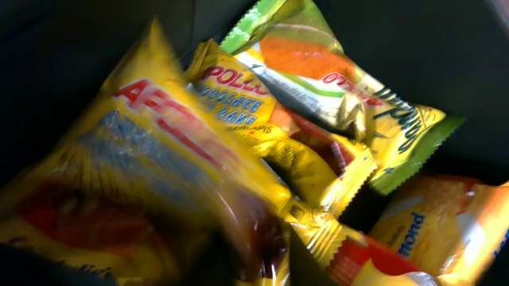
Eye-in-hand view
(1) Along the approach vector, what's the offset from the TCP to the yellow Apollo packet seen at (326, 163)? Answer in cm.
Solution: 2.6 centimeters
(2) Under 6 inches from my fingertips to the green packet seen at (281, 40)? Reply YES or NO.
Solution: YES
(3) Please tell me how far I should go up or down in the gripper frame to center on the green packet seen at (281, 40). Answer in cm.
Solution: up: 6.1 centimeters
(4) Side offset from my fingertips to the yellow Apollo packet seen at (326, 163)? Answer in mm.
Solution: right: 31 millimeters
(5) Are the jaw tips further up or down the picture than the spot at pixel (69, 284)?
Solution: up
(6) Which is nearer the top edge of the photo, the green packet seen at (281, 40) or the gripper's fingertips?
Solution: the green packet seen at (281, 40)
